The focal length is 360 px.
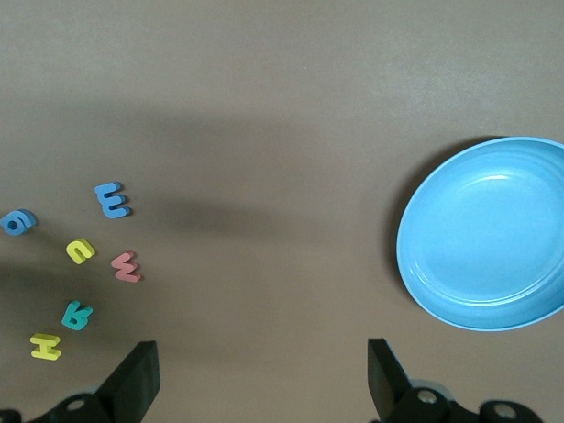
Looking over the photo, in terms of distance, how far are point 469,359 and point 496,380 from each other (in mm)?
45

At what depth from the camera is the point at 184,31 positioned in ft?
1.057

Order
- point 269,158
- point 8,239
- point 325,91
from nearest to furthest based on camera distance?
point 325,91 < point 269,158 < point 8,239

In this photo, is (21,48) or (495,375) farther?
(495,375)

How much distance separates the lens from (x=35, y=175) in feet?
1.225

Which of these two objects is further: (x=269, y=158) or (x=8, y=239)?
(x=8, y=239)

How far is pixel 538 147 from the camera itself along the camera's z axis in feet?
1.026

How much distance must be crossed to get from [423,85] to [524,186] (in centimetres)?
13.9

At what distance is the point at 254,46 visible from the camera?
1.054 ft

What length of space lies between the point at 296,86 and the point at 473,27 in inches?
6.32

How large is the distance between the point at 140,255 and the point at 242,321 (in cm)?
13.6

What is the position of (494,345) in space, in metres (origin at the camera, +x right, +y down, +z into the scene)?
(0.240, 0.151, 0.392)

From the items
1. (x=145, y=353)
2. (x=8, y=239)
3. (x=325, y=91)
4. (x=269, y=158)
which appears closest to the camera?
(x=145, y=353)

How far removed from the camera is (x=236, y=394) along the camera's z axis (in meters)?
0.440

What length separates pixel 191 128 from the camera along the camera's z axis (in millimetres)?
347

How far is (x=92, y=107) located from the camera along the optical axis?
0.348 m

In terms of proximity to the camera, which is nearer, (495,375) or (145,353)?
(145,353)

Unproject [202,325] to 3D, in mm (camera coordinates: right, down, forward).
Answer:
(-93, 133, 413)

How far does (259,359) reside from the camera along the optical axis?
0.421 meters

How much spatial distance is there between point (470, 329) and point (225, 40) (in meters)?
0.371

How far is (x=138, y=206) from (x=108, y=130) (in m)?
0.081

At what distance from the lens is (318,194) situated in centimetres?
35.7

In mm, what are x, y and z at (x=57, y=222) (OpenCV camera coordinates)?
(-245, 12, 387)
